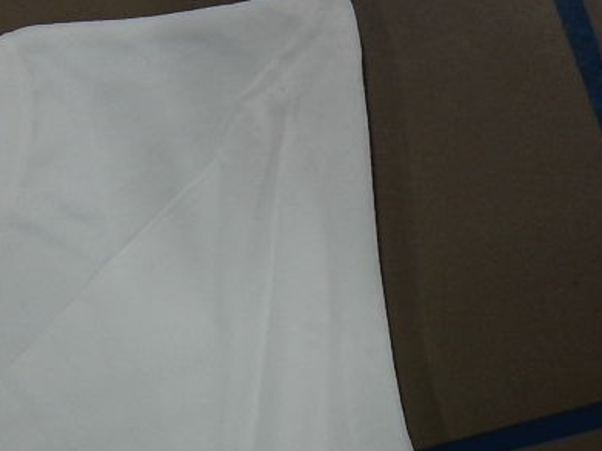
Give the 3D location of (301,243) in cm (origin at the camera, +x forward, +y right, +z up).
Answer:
(31.6, 0.0, -0.8)

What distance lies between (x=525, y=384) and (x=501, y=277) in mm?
44

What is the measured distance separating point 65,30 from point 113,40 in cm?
3.0

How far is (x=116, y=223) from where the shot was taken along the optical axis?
0.359 m

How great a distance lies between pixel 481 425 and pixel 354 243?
93 mm

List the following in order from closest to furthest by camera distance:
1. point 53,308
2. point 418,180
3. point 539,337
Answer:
1. point 539,337
2. point 418,180
3. point 53,308

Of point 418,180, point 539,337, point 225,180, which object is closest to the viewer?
point 539,337

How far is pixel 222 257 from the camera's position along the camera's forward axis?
0.333m

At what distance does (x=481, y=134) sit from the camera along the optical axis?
298 mm

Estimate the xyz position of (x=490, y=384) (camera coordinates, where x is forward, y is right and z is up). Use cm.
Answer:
(28.9, 7.8, -6.6)

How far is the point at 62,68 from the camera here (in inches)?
14.87

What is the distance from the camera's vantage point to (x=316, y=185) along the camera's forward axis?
31.6 cm

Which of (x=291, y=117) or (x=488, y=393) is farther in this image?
(x=291, y=117)

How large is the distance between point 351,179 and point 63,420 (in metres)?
0.195

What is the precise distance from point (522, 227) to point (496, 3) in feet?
0.305

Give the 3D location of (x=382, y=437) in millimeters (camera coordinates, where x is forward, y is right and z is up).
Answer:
(296, 35, -90)

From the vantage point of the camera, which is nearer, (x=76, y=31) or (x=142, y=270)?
(x=142, y=270)

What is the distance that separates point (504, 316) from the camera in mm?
289

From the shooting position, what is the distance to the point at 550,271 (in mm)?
284

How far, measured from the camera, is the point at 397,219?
0.309 m

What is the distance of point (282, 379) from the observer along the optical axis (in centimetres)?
31.6

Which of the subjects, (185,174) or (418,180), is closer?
(418,180)

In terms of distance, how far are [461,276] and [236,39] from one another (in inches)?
5.99
